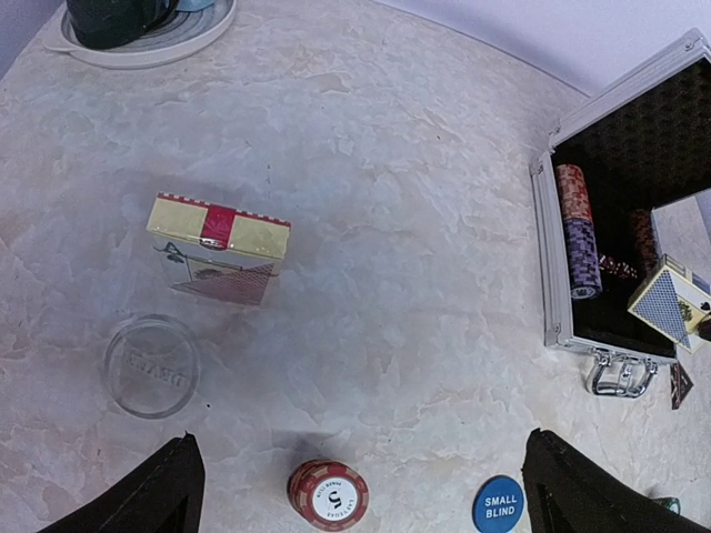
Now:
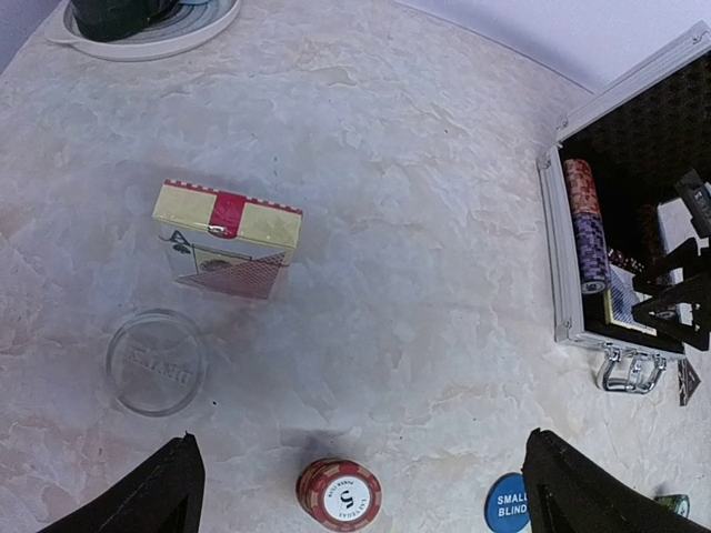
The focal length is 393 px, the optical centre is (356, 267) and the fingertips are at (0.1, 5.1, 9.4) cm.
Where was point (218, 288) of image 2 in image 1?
[211, 294]
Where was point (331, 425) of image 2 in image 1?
[321, 428]
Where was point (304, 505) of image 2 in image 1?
[294, 505]
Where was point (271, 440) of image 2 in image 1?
[263, 441]
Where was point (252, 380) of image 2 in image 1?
[245, 384]
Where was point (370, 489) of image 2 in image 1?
[357, 490]
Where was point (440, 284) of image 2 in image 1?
[430, 290]
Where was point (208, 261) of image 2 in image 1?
[201, 270]
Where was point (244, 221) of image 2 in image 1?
[234, 234]
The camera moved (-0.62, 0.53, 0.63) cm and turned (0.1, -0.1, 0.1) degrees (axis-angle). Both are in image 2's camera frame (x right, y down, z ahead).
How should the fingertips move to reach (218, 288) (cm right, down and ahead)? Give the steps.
Same point in image 1: (211, 294)
Lens distortion: small
Corrected for the turn = (211, 294) rotated by (-0.1, 0.1, -0.1) degrees = (212, 295)
Shift in y = 295 − 288 = 7 px, too small to triangulate
Depth ≈ 22.7 cm
Right of the camera ≈ -8.3 cm
Down from the camera ≈ 1.3 cm
Offset = (right, down, depth) − fingertips = (-8.3, 1.3, 22.7) − (0.1, 5.1, 9.4) = (-8.4, -3.8, 13.3) cm
Between the fingers? no
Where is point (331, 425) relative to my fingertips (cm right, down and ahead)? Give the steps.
Same point in image 1: (321, 428)
Lens distortion: small
Corrected for the turn = (321, 428) rotated by (-0.1, 0.1, -0.1) degrees = (322, 429)
Shift in x = 322 − 331 = -9 px, too small to triangulate
Depth ≈ 22.9 cm
Right of the camera ≈ -1.5 cm
Down from the camera ≈ 9.8 cm
Offset = (right, down, depth) − fingertips = (-1.5, 9.8, 22.9) − (0.1, 5.1, 9.4) = (-1.6, 4.7, 13.5) cm
Between the fingers? no
